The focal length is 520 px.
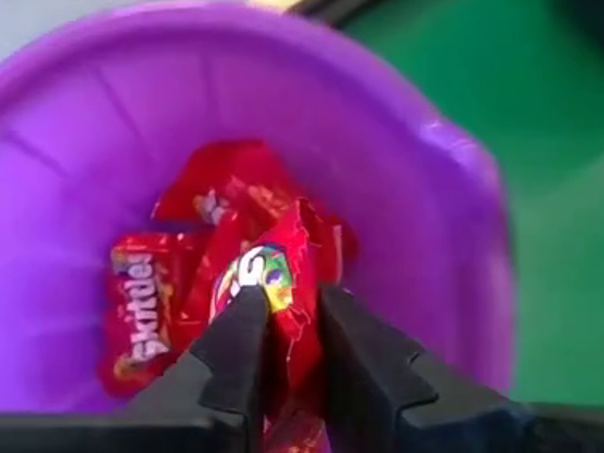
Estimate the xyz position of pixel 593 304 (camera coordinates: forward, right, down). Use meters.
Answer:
(0.276, 0.144, 0.039)

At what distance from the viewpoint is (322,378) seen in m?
0.092

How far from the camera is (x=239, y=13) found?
0.460 ft

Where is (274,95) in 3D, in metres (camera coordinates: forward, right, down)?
(0.165, -0.009, -0.042)

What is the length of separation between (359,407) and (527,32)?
0.277 m

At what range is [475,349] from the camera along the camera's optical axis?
13.7 cm

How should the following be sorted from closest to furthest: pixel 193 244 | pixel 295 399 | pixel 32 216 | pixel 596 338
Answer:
pixel 295 399 < pixel 32 216 < pixel 193 244 < pixel 596 338

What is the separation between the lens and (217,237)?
0.194 meters

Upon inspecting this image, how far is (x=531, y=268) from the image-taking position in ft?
0.905

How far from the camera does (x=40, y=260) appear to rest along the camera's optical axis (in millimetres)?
187

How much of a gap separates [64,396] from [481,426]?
0.176 m

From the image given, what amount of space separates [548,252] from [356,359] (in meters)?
0.233

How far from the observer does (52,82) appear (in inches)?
5.57

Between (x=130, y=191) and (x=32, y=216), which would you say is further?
(x=130, y=191)

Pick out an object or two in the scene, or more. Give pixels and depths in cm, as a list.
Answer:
- purple bucket (32, 168): 16.1 cm
- red packet (269, 274): 10.1 cm

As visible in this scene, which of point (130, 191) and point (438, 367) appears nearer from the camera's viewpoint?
point (438, 367)

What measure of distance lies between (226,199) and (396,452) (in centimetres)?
14.4

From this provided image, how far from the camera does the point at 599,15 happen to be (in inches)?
10.41
